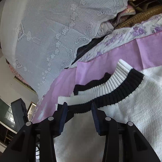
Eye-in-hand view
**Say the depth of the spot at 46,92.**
Maybe 83.4 centimetres.

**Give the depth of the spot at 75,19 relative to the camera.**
Close to 30.6 centimetres.

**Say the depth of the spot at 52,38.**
The depth is 42.6 centimetres.

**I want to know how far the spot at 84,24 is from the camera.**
The spot at 84,24 sits about 31.7 centimetres away.

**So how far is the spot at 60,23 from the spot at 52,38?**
Looks like 11.9 centimetres.

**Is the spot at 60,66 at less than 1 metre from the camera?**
Yes.

